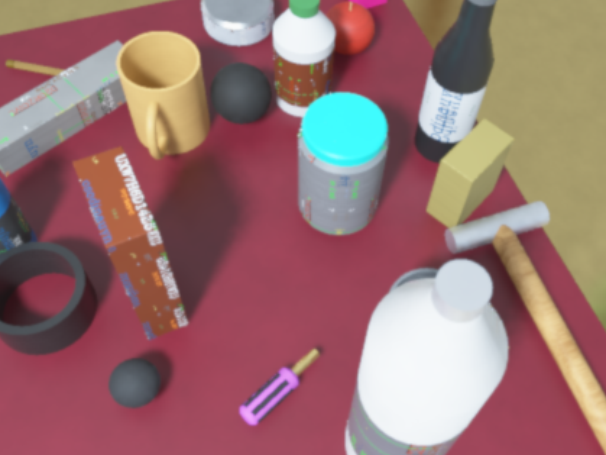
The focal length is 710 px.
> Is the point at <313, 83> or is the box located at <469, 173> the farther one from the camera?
The point at <313, 83>
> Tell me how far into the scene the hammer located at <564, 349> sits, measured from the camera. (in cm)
Around 65.2 centimeters
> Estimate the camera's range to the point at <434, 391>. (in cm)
Around 40.5 centimeters
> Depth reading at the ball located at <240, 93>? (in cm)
Around 76.4 centimeters
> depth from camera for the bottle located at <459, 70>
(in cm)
Around 67.0 centimeters
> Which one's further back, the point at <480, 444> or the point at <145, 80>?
The point at <145, 80>
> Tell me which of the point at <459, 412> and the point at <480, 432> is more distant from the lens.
The point at <480, 432>
